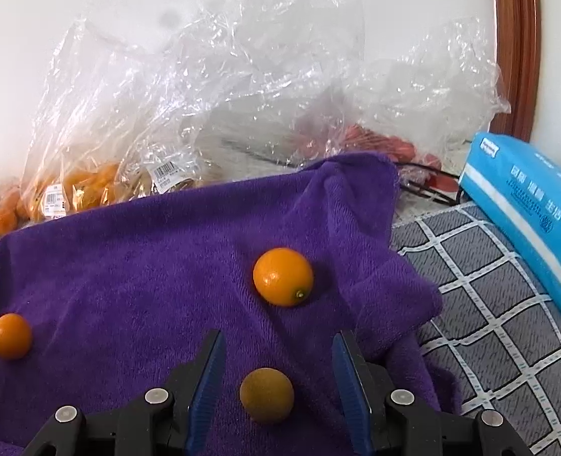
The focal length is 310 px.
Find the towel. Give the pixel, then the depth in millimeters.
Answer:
(133, 269), 214 millimeters

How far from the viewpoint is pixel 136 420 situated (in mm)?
59

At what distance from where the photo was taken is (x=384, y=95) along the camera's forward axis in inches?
12.33

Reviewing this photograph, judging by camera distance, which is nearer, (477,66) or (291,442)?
(291,442)

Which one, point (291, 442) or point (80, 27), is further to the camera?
point (80, 27)

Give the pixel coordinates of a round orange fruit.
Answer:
(282, 276)

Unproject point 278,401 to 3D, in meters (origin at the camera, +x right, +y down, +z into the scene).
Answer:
(-0.001, 0.071, 0.114)

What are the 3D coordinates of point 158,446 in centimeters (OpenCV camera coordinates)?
(-2.9, 5.0, 5.5)

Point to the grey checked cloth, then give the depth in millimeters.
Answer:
(526, 370), 113 millimeters

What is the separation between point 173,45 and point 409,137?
11.05 inches

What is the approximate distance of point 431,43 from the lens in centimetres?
28.6

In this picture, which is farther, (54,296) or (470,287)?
(54,296)

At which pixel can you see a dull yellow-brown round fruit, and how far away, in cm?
(267, 395), 11.5 cm

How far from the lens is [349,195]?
0.22 meters

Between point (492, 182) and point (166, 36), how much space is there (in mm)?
372

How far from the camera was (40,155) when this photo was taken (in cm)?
28.5

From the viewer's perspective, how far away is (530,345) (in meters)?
0.12

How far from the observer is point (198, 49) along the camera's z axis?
0.22 meters

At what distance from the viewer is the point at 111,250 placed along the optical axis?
233 mm

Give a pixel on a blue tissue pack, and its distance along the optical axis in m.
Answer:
(546,223), 0.150 m

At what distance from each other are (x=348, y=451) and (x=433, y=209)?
196 mm

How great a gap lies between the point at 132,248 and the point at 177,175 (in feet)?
0.26
